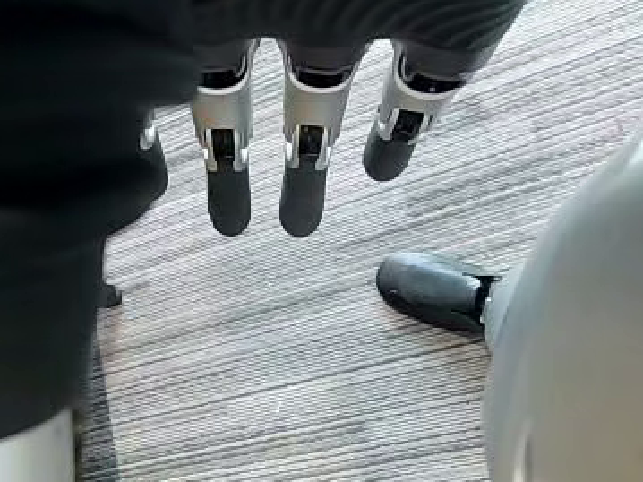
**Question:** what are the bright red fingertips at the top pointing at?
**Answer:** the fingertips are dark grey or black, not red, and they point down over the striped surface

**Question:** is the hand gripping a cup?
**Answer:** no, it's not holding a cup

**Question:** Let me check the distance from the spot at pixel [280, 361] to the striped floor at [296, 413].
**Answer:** 2.3 inches

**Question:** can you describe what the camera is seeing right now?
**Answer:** a robotic hand with dark fingertips and silvery grey segments is hanging over a grey and white surface with thin streaky stripes. a big pale, rounded part fills the right side, with a dark-tipped digit poking out to the left. there's a blurry dark shape along the left edge, and nothing seems to be held.

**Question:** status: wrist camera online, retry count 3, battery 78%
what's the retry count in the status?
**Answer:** 3

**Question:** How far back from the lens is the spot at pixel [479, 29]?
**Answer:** 3.6 inches

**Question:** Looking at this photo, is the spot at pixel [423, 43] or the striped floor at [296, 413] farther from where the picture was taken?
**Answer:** the striped floor at [296, 413]

